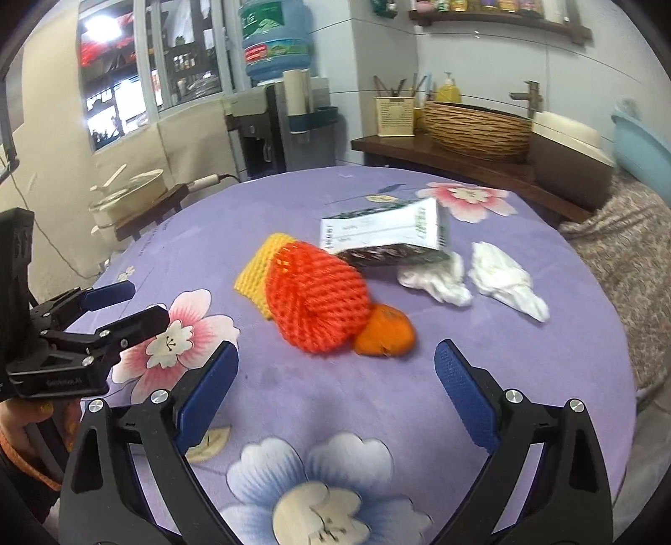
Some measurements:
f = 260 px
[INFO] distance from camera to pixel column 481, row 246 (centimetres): 25
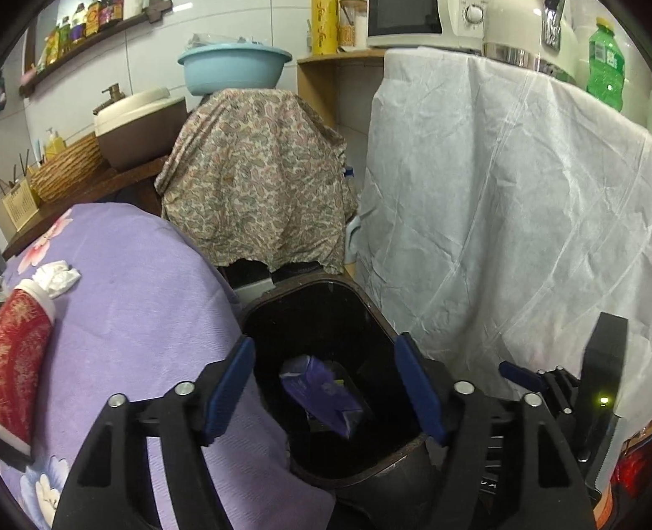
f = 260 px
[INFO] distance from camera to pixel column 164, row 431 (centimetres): 5
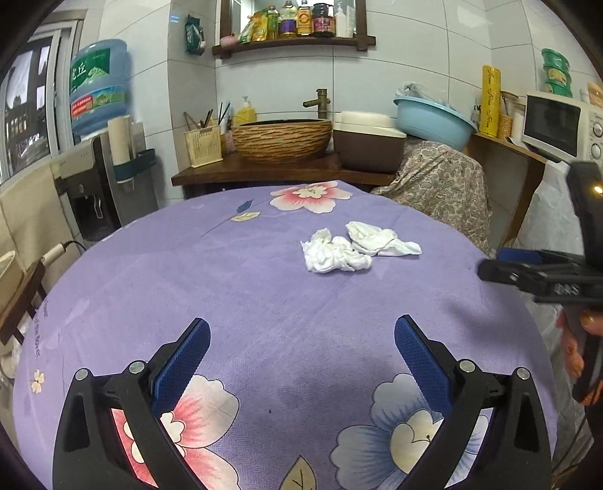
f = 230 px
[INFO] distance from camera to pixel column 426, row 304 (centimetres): 23
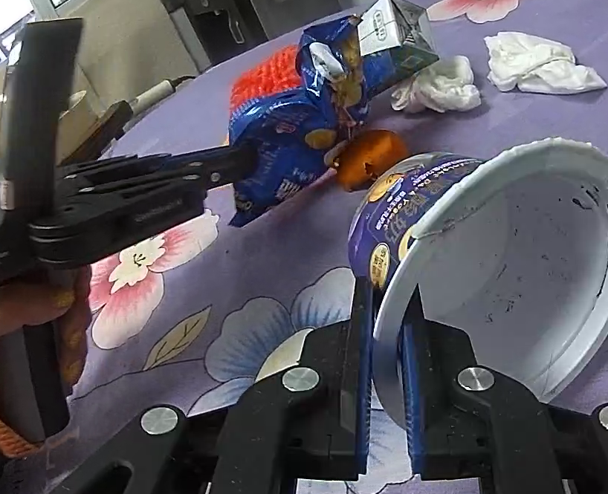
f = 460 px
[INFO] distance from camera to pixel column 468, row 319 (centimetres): 16
